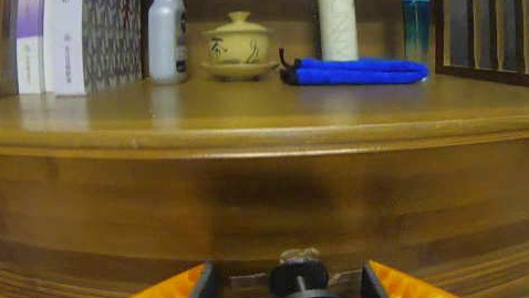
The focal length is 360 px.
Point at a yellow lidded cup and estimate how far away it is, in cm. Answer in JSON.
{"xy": [238, 43], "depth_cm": 35.7}
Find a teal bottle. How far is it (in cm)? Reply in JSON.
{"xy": [416, 19], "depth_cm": 39.9}
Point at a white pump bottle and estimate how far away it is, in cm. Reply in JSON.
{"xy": [336, 3], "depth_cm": 39.6}
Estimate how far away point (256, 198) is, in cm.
15.1
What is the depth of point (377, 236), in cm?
16.0
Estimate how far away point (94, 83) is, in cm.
29.2
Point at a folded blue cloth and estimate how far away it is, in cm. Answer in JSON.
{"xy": [356, 72], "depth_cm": 33.0}
